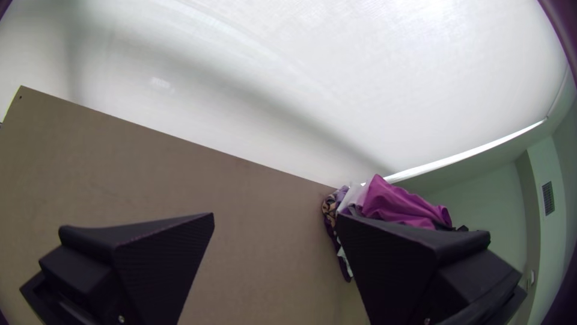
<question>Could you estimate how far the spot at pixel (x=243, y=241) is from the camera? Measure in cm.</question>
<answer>about 42.7 cm</answer>
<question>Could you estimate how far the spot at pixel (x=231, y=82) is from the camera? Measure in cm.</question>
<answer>about 38.0 cm</answer>
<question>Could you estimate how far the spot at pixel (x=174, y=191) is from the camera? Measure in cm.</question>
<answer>about 35.8 cm</answer>
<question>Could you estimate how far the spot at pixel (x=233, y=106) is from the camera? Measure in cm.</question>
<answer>about 44.6 cm</answer>
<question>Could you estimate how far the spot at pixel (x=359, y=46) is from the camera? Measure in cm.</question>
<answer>about 29.5 cm</answer>
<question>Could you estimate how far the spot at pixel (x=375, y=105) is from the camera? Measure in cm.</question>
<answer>about 45.7 cm</answer>
